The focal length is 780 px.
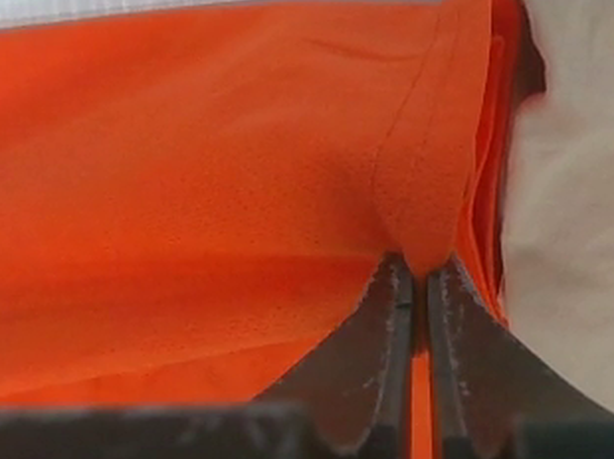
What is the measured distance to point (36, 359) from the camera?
8.94 inches

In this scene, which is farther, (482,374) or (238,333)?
(238,333)

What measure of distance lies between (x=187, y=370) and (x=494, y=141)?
106mm

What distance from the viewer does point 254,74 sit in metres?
0.21

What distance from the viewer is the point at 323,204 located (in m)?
0.18

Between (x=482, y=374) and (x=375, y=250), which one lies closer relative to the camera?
(x=482, y=374)

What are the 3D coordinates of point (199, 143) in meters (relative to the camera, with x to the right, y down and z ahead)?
(-0.026, -0.022, 0.200)

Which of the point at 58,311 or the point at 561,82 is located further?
the point at 58,311

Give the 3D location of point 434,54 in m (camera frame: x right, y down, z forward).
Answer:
(0.032, -0.045, 0.192)

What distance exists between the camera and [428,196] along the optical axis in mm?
158

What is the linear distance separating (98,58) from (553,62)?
0.14m

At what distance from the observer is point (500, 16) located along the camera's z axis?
0.623ft

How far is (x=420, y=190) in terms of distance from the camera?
0.525ft

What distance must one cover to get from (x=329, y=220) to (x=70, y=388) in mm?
104

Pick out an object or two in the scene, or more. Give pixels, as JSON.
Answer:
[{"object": "orange hem", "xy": [462, 125]}]

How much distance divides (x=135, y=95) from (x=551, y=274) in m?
0.13

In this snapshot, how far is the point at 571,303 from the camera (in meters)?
0.22

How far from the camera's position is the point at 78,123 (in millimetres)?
230
